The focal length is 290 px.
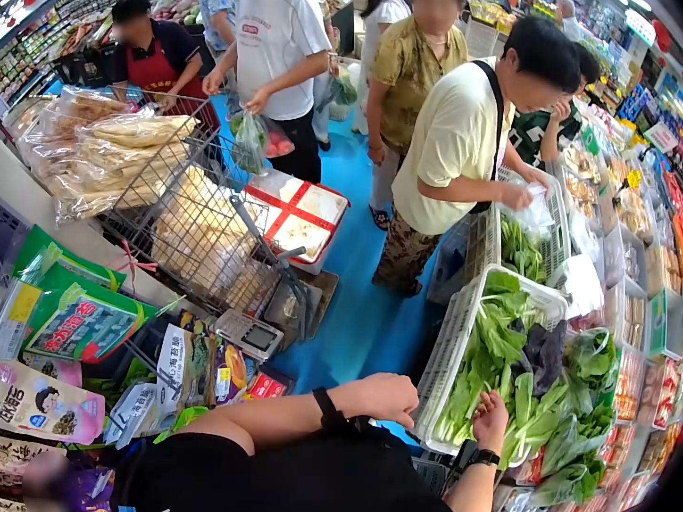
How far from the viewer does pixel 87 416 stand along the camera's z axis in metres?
0.223

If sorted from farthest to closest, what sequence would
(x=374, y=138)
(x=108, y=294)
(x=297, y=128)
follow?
(x=297, y=128) > (x=374, y=138) > (x=108, y=294)

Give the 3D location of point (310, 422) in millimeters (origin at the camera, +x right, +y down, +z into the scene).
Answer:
(-38, 268, 408)

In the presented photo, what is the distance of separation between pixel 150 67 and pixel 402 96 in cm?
121.9

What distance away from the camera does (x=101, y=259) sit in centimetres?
56.0

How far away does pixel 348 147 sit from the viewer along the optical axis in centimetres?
234.5

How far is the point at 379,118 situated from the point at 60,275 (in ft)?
3.994

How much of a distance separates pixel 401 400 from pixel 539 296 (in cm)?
79.0

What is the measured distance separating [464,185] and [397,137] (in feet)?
1.887

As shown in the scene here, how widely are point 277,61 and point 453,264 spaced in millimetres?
1607

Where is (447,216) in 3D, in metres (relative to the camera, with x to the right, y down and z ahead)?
(0.392, -0.135, 1.001)

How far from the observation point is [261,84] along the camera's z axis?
1.019m

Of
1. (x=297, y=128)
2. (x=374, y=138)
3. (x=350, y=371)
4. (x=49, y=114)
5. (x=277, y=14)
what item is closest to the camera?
(x=49, y=114)

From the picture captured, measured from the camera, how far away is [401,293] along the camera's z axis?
173.7 centimetres

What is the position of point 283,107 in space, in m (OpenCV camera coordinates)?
(-0.234, -0.650, 1.128)

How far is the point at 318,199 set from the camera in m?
1.525

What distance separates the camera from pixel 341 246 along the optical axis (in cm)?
186.7

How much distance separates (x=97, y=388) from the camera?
499mm

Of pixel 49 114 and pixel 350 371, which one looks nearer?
pixel 49 114

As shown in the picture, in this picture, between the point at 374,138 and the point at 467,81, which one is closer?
the point at 467,81

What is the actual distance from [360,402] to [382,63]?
3.492 ft

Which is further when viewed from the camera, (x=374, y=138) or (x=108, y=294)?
(x=374, y=138)

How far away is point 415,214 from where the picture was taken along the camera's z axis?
103.0 cm
